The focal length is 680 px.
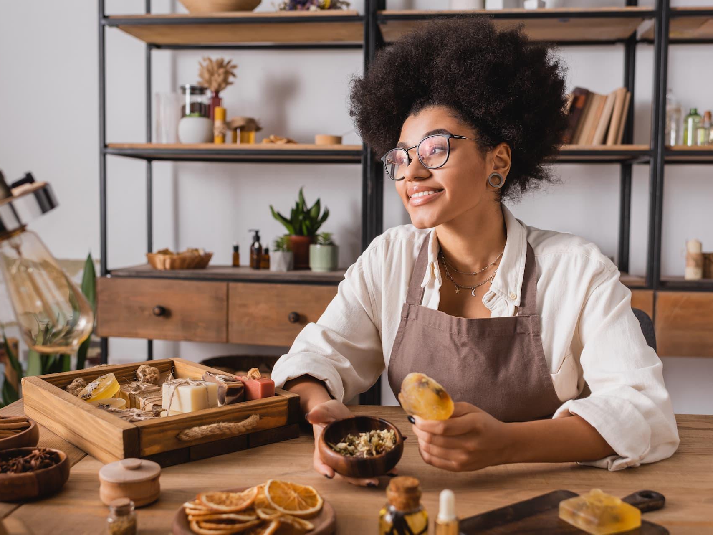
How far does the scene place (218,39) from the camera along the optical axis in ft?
10.8

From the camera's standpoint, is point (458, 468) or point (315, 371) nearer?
point (458, 468)

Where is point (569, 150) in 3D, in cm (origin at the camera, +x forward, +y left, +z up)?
(277, -87, 48)

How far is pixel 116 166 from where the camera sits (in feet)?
11.6

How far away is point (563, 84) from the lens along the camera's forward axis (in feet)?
5.68

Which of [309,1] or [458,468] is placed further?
[309,1]

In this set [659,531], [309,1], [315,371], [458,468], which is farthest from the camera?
[309,1]

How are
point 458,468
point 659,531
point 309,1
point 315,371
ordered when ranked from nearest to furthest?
point 659,531 < point 458,468 < point 315,371 < point 309,1

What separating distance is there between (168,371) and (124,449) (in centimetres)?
44

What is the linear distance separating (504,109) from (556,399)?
2.26 ft

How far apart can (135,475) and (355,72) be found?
2.63 meters

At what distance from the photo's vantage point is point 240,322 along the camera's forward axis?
2980 mm

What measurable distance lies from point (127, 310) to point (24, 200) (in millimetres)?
2450

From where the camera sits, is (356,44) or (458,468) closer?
(458,468)

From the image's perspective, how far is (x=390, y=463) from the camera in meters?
1.06

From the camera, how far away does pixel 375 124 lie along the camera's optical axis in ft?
6.18

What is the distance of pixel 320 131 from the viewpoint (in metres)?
3.38

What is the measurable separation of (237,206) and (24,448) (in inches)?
96.7

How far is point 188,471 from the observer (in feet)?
3.70

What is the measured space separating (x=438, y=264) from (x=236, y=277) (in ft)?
4.84

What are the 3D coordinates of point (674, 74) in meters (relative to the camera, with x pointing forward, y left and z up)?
(3.13, -1.47, 0.89)

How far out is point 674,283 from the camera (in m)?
2.82

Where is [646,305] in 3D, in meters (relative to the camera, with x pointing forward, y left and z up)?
(2.76, -1.18, -0.15)
